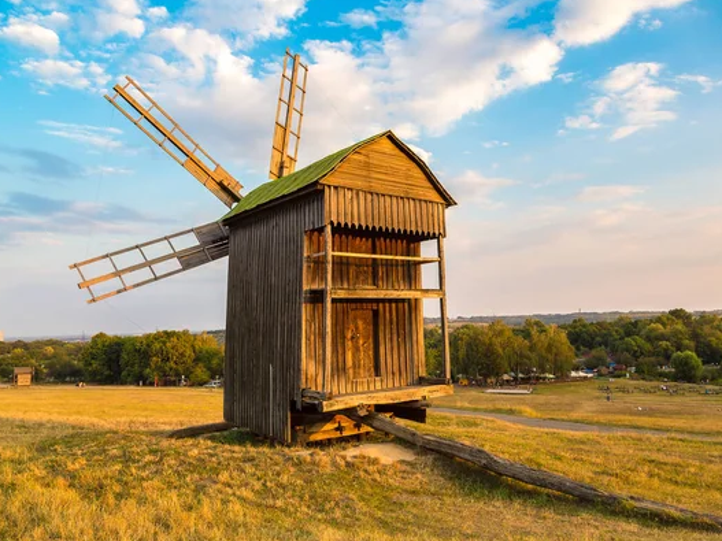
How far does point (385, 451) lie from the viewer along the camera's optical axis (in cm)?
1287

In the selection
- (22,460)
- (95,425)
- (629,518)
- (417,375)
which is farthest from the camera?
(95,425)

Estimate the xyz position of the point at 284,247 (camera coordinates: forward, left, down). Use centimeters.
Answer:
(1368, 214, -65)

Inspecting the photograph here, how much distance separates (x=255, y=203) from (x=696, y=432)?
22937mm

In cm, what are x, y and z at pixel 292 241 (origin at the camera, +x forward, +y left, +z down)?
(1336, 186, -78)

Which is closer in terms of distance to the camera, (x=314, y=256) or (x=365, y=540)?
(x=365, y=540)

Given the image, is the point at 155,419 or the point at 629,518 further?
the point at 155,419

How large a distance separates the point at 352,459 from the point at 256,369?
4.15 m

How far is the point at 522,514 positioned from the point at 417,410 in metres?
6.25

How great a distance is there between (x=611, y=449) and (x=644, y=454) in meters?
0.85

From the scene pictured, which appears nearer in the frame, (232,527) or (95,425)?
(232,527)

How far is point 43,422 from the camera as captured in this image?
20.9 meters

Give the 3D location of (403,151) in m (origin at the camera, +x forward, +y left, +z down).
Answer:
(14.21, -1.22, -3.44)

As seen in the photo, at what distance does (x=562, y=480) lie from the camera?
9645mm

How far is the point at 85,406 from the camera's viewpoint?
35.5 metres

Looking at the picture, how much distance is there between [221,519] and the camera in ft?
26.1

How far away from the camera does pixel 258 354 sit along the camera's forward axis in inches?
565

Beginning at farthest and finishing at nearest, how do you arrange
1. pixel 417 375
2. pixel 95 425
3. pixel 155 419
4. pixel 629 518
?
pixel 155 419, pixel 95 425, pixel 417 375, pixel 629 518

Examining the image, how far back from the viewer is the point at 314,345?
13.0 m

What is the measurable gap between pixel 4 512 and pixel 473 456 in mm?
8710

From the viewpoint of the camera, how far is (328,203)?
12.4 m

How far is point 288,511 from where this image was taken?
8.77 m

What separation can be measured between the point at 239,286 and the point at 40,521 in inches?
354
